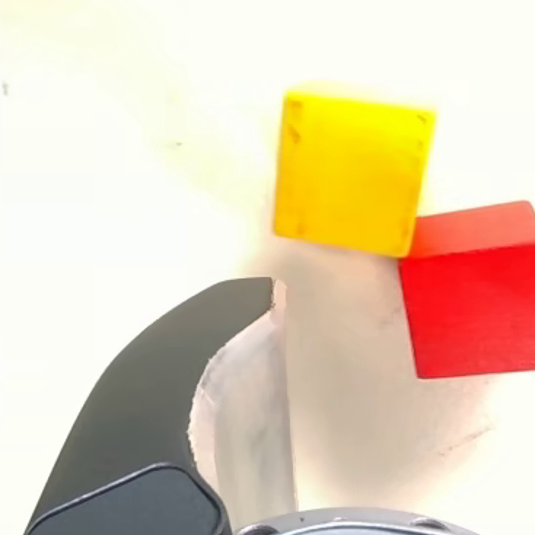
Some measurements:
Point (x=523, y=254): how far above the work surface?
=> 0.039 metres
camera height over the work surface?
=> 0.195 metres
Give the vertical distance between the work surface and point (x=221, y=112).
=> 0.000 metres
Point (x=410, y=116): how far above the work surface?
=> 0.039 metres
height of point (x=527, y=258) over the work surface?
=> 0.039 metres
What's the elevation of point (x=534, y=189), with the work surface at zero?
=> 0.000 metres
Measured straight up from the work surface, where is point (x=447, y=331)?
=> 0.039 metres
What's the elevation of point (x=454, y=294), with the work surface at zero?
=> 0.039 metres
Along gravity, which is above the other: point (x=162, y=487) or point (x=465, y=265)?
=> Point (x=162, y=487)
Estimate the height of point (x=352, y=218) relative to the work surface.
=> 0.039 metres
